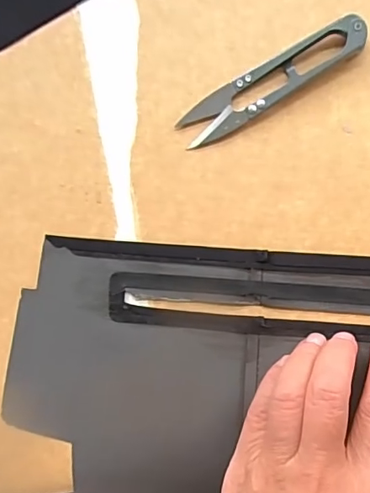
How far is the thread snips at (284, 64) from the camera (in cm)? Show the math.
Opposite edges: (186, 148), (368, 31)
True size: about 11.1 cm
Size in the image = sqrt((368 - 186)^2 + (148 - 31)^2) = 216 px
Focal length: about 480 px
Distance from the camera = focal length * true size / size in the image = 480 * 11.1 / 216 = 24.7 cm
